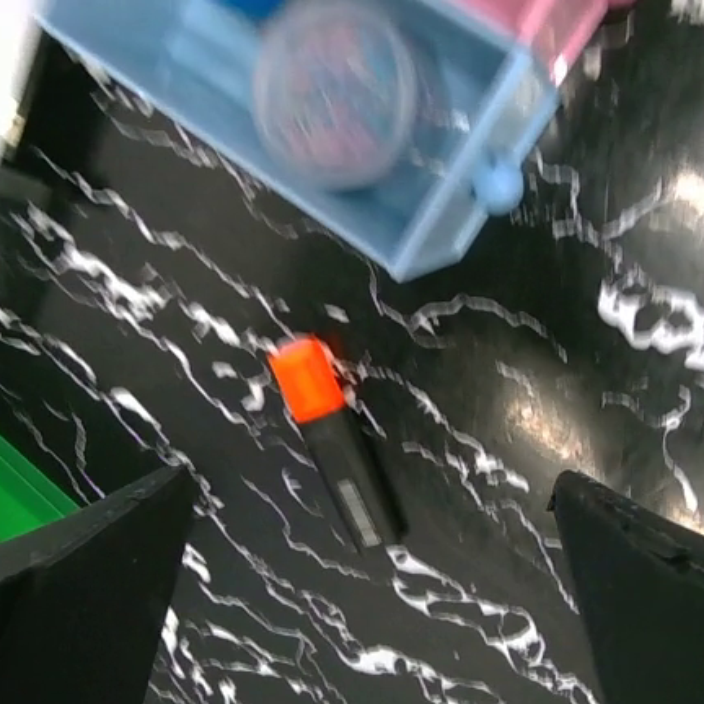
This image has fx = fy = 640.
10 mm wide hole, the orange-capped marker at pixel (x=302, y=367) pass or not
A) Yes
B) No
B
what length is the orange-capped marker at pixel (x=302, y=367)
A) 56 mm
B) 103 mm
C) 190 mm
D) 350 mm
B
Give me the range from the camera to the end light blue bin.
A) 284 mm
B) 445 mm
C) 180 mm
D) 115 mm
A
